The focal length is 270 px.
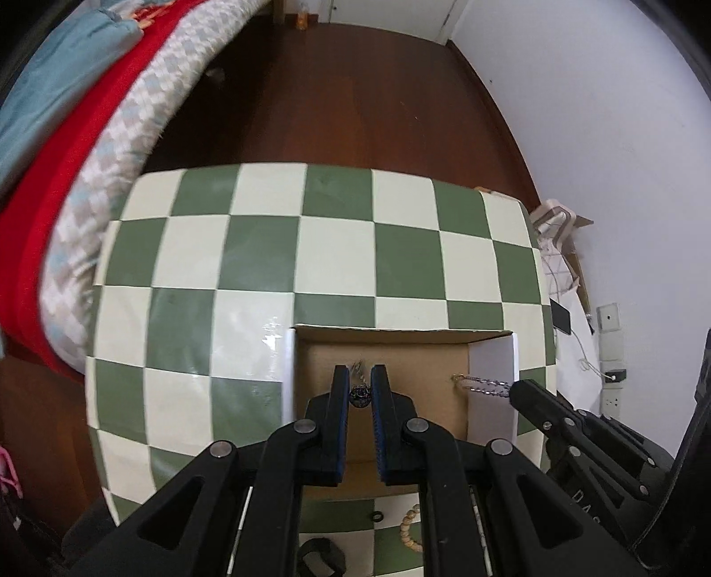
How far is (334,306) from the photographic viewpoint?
247mm

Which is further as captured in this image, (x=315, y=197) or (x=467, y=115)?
(x=467, y=115)

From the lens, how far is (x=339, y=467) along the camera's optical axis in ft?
0.210

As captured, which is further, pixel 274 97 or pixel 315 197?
pixel 274 97

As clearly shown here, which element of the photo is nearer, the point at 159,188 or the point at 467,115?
the point at 159,188

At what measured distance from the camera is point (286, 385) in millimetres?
158

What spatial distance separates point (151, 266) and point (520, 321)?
1.360 ft

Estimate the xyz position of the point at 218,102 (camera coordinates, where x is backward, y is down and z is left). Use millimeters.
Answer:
(-791, -822, 572)

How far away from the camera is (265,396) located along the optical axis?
0.714ft

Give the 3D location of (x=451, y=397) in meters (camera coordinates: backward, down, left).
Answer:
(-0.246, 0.095, -0.092)

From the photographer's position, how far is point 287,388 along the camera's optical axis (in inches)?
6.20

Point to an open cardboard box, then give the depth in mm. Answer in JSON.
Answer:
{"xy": [311, 355], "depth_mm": 231}

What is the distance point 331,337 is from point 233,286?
0.352 ft

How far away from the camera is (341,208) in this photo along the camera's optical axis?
271 mm

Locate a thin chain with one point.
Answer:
(361, 375)

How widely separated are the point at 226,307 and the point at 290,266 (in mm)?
72

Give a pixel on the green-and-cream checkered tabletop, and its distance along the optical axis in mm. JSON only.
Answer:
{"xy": [267, 249], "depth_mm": 247}

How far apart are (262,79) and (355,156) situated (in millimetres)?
651

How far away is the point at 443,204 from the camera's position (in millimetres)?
298

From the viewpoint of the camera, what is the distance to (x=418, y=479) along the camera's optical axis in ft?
0.205
